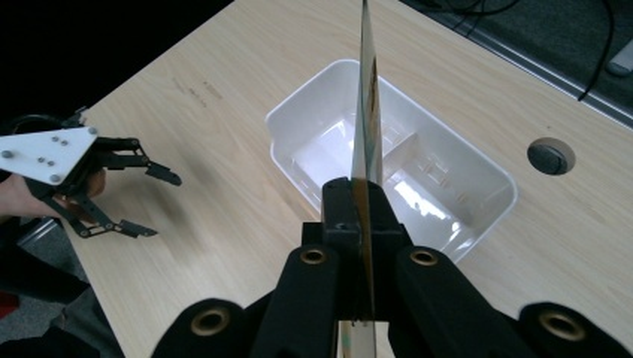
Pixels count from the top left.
Operator: Distance, the spot at 488,130 to the bin at 299,120, in m? Digits only.
Robot: 0.235
Operator: Can you tell me which is farther away, the spot at 403,134 or the spot at 426,255?
Robot: spot at 403,134
Operator: farther from camera: the spot at 290,124 or the spot at 563,312?
Robot: spot at 290,124
Operator: Measured from the camera, is the spot at 614,84 farther than the spot at 488,130?
Robot: Yes.
Operator: camera to the bin at 299,120 distance pls
Answer in m. Digits only.
Robot: 0.393
Operator: How far is the spot at 194,185 from where the picture was taken, in m? Digits only.
Robot: 0.442
